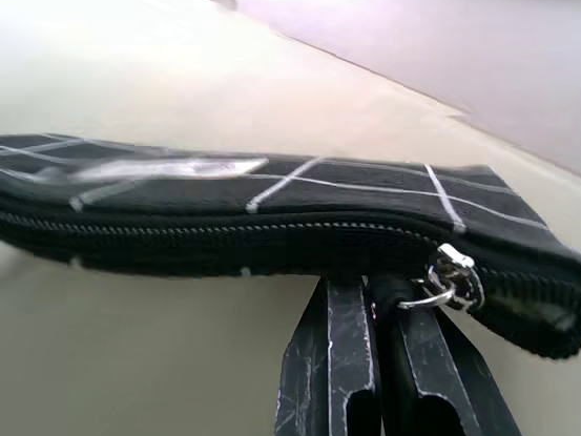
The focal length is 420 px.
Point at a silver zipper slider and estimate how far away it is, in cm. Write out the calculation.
Location: (452, 275)
Endpoints: (441, 305), (443, 244)
Size in pixels = √((443 − 441)² + (305 − 244)²) = 61 px
True size ≈ 1.1 cm
Depth = focal length × true size ÷ size in pixels = 420 × 1.1 ÷ 61 = 7.6 cm
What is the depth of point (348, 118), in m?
0.204
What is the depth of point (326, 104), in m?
0.211
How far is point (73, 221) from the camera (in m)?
0.084
